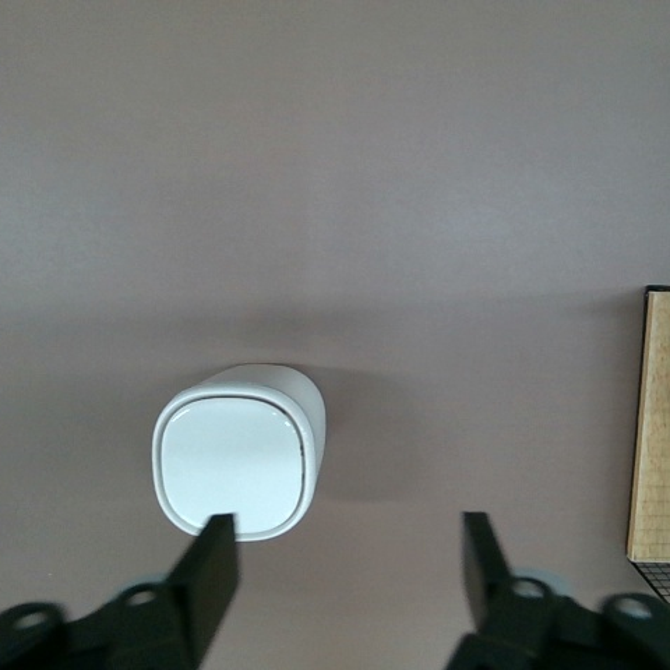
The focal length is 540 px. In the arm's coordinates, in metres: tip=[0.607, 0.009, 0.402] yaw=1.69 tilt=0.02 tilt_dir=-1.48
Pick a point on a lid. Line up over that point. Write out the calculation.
Lid: pixel (231, 452)
Where the gripper would land: (386, 336)
Gap right in the image ≈ -0.126 m
Gap up in the image ≈ -0.074 m
Image right, in the arm's axes = (cos(yaw), sin(yaw)) = (cos(1.69), sin(1.69)) = (-0.119, 0.993)
Image up, in the arm's axes = (-sin(yaw), cos(yaw)) = (-0.993, -0.119)
Move = gap right × image right + gap up × image up = -0.126 × (-0.119, 0.993) + (-0.074) × (-0.993, -0.119) = (0.088, -0.116) m
Goal = tip + move = (0.607, 0.009) + (0.088, -0.116) = (0.695, -0.107) m
Distance to move = √(0.088² + (-0.116)²) = 0.146 m
Lined up before moving (within 0.02 m)? 0.146 ≥ 0.02, so no
